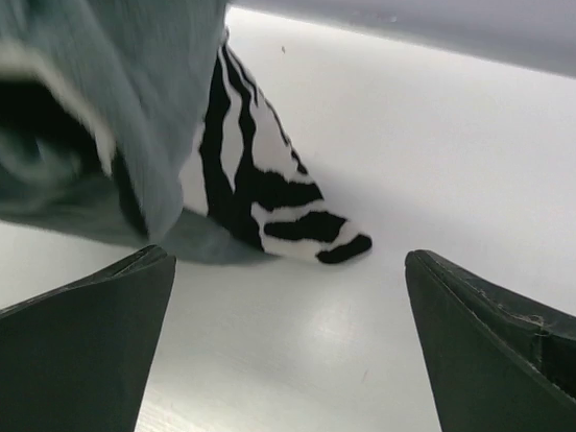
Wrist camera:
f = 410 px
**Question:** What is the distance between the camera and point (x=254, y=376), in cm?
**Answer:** 49 cm.

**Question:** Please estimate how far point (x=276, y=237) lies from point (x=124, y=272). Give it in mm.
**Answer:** 407 mm.

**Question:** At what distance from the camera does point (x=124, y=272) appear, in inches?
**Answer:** 4 in.

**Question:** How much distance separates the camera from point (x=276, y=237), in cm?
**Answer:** 52 cm.

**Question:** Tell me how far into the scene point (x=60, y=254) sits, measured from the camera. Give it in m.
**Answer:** 0.58 m.

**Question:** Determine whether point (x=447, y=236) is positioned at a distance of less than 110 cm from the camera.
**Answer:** Yep.

